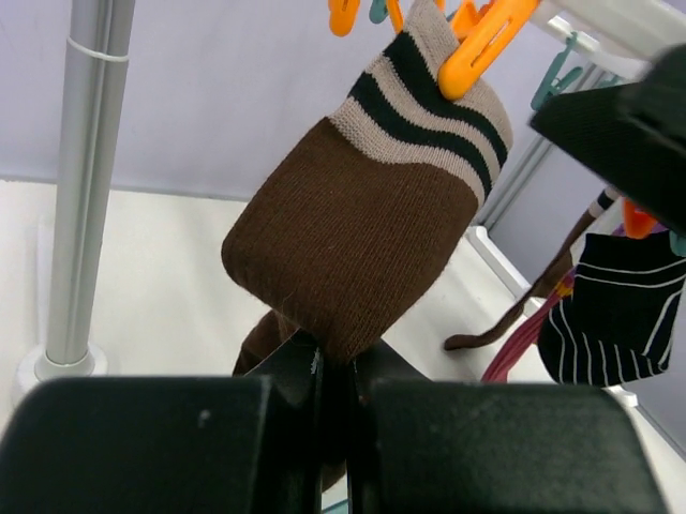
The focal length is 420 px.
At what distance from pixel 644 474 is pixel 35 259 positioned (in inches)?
18.60

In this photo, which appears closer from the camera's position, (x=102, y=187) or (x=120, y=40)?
(x=120, y=40)

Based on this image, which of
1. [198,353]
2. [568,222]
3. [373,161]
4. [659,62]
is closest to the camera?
[659,62]

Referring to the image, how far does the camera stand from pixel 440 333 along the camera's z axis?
54.0 centimetres

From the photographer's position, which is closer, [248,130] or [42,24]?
[42,24]

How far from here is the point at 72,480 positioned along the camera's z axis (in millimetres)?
30

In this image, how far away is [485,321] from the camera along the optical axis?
1.965 feet

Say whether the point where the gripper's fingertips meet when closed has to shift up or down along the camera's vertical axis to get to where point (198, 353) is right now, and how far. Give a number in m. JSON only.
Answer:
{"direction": "down", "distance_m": 0.068}

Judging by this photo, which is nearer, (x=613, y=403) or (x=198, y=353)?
(x=613, y=403)

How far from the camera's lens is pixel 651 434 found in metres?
0.555

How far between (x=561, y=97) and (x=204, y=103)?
44.7 centimetres

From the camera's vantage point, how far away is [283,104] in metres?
0.548

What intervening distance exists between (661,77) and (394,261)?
0.063 m

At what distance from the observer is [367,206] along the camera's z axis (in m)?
0.113

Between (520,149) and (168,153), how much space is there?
626mm

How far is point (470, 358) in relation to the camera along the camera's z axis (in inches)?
20.68

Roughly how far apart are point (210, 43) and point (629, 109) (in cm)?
48.9

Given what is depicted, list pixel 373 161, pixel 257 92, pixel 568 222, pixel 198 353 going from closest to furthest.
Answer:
pixel 373 161 < pixel 198 353 < pixel 257 92 < pixel 568 222

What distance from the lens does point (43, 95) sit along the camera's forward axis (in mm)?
440

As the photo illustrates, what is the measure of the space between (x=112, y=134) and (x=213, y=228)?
0.322m

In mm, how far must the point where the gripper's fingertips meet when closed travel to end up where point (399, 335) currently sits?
371

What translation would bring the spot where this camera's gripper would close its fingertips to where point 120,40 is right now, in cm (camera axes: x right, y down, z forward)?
(-9.4, -11.4, 3.3)

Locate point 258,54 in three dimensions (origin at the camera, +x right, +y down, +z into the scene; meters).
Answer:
(-0.101, -0.243, 0.495)

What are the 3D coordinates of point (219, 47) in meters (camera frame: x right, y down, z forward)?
(-0.142, -0.240, 0.473)

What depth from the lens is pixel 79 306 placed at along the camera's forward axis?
0.257 m

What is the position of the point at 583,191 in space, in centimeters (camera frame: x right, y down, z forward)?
(43.1, -12.3, 75.1)

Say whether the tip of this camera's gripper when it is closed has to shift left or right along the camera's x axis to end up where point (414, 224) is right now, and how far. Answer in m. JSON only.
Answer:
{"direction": "right", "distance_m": 0.022}
